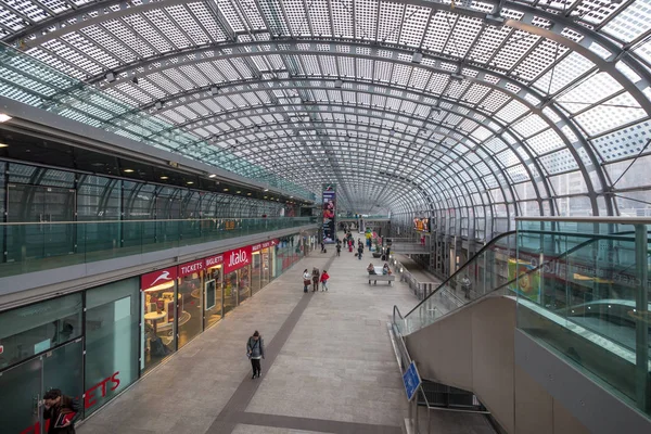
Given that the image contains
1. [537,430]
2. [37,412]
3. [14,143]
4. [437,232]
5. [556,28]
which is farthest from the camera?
[437,232]

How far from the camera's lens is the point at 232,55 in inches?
589

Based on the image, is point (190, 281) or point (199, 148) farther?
point (199, 148)

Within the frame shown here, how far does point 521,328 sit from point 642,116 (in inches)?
508

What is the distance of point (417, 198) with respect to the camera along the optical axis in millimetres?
52938

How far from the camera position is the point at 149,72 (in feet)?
51.6

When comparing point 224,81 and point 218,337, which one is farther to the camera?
point 224,81

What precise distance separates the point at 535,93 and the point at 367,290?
1272 centimetres

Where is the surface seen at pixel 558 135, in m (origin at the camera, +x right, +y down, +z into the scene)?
(11.19, -3.94, 14.64)

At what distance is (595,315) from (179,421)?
7037 mm

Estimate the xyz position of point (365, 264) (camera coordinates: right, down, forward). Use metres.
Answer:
(3.70, 4.41, 28.44)

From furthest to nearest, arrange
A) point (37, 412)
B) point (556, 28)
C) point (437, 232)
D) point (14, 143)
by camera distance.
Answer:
point (437, 232), point (556, 28), point (14, 143), point (37, 412)

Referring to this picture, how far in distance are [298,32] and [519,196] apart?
18.3 metres

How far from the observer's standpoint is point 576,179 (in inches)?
610

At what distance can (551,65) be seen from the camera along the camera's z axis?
12047 mm

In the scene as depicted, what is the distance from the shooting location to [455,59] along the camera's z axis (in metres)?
13.7

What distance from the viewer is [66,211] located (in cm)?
1146

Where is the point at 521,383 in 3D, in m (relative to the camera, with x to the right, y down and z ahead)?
(2.55, 2.17, 3.97)

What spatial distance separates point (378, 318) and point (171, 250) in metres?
8.35

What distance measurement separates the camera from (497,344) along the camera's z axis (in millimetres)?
4582

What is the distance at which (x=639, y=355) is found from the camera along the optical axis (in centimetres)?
218

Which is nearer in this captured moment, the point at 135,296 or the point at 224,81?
the point at 135,296

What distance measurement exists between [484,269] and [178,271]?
837cm
